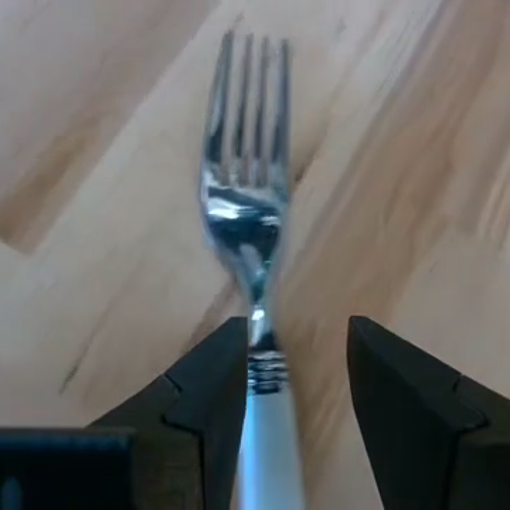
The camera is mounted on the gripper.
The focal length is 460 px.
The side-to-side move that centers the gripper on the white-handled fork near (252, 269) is 1.2 centimetres left.
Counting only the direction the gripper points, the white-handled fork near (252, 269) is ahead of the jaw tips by 1.1 centimetres.
